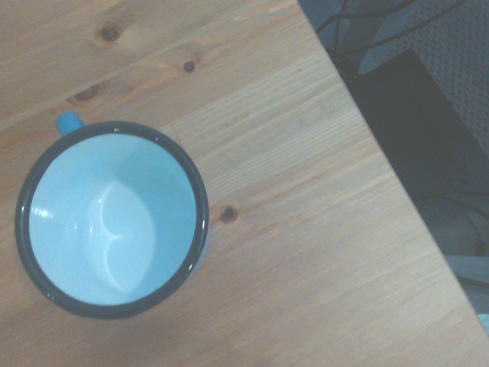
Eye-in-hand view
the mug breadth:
9cm
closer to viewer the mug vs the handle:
the handle
